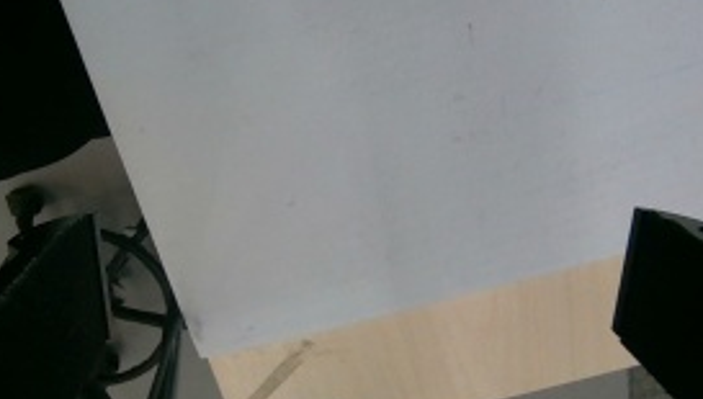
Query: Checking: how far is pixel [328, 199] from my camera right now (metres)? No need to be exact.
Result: about 0.39 metres
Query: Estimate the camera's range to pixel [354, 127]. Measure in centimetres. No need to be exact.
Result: about 38 centimetres
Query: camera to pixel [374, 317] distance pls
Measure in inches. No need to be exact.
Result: about 17 inches
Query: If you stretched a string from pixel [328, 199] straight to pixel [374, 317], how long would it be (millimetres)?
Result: about 101 millimetres
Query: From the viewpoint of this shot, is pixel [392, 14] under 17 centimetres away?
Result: nope
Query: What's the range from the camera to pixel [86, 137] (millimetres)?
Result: about 517 millimetres
